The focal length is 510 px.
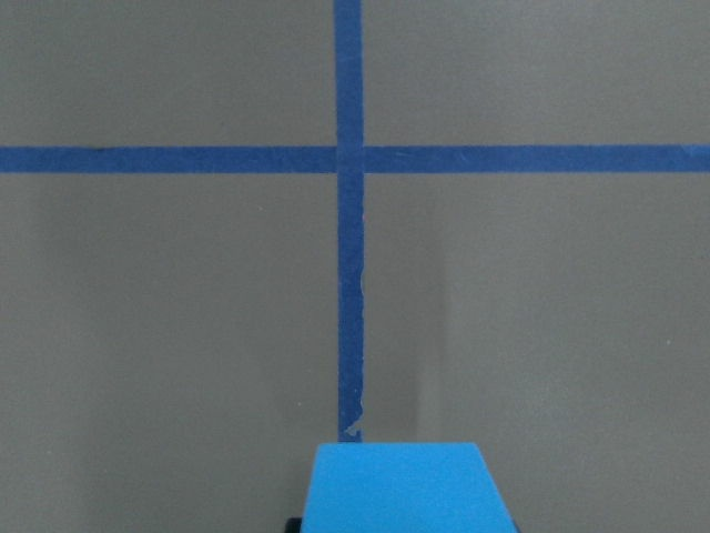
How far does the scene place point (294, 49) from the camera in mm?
186

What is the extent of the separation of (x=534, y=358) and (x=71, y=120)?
0.197 metres

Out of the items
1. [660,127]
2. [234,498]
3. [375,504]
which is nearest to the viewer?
[375,504]

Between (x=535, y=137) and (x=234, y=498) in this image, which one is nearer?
(x=535, y=137)

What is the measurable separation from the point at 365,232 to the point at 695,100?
128 mm

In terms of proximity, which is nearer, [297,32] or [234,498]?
[297,32]

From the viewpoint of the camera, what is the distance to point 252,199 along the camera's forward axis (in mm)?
193

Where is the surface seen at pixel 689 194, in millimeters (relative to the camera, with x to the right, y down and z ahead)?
(123, -26, 187)

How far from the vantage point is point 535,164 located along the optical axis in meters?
0.188

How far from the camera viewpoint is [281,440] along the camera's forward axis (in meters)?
0.204

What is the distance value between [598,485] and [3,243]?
25.2 centimetres

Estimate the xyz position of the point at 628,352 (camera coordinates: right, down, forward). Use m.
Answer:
(0.104, 0.034, 0.195)

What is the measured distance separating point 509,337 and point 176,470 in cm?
14.3

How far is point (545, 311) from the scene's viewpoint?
0.195 meters

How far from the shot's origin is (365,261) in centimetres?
19.5

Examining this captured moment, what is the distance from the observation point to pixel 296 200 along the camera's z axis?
0.193m

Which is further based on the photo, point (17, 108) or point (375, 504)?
point (17, 108)

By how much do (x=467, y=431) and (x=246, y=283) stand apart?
0.341ft

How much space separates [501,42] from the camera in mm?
184

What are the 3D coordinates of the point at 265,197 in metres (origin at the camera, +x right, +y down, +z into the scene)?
(-0.034, -0.025, 0.193)

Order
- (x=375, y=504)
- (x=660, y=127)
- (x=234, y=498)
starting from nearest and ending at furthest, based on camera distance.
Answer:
1. (x=375, y=504)
2. (x=660, y=127)
3. (x=234, y=498)

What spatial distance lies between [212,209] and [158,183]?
2.3cm

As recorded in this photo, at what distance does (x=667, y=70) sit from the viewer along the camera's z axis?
0.183 m
